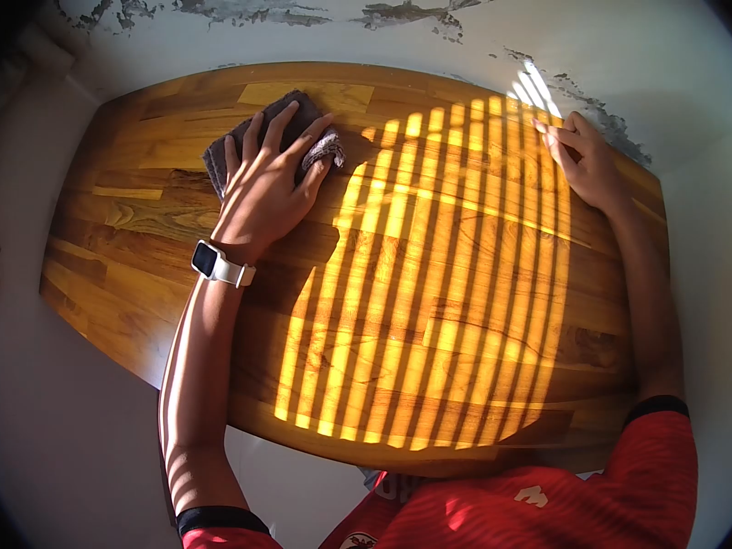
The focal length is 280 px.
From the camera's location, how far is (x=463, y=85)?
303 millimetres

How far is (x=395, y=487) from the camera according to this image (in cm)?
27.5

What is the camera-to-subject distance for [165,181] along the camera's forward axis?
31.0 centimetres

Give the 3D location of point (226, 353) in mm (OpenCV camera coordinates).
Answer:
(-138, 76, 245)

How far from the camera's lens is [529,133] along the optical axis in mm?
288

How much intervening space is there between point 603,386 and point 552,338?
121 millimetres

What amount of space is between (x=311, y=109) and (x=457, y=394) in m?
0.357

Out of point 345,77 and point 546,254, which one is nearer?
point 546,254

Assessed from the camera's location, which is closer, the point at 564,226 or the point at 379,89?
the point at 564,226

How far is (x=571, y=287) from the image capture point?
263mm

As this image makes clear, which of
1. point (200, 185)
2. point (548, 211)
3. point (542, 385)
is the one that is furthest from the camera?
point (200, 185)

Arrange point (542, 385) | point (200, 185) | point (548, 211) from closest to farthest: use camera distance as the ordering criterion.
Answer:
point (542, 385) → point (548, 211) → point (200, 185)

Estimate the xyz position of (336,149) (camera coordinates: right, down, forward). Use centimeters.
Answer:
(-3.0, -12.6, 26.3)

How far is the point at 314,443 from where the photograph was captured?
0.844 feet

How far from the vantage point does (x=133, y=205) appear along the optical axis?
0.309m

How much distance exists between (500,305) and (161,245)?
0.414 meters

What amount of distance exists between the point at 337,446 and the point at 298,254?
20.7cm

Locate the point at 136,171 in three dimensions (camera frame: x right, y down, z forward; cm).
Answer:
(-36.9, -16.8, 31.8)

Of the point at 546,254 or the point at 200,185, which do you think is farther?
the point at 200,185

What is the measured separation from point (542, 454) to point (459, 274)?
25.1 centimetres

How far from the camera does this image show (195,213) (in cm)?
29.8

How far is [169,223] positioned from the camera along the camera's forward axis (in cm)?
30.0

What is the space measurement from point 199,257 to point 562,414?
42.2 centimetres
